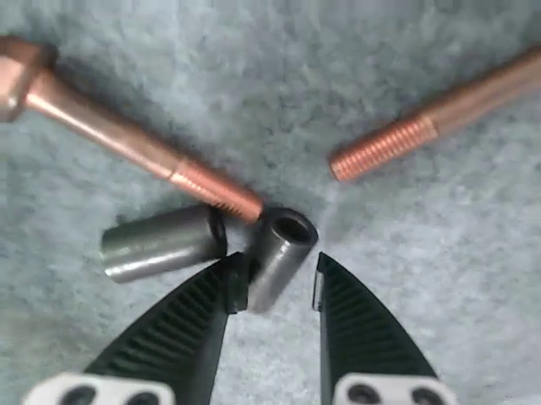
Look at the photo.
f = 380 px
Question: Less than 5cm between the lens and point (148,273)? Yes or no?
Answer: No.

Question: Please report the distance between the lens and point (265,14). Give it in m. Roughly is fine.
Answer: Around 0.09m.

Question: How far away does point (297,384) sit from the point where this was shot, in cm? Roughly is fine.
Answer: Depth: 19cm.

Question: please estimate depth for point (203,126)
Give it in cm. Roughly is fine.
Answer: 10cm from the camera.

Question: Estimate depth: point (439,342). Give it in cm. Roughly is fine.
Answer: Roughly 18cm.

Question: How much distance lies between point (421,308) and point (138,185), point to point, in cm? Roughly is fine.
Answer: 12cm

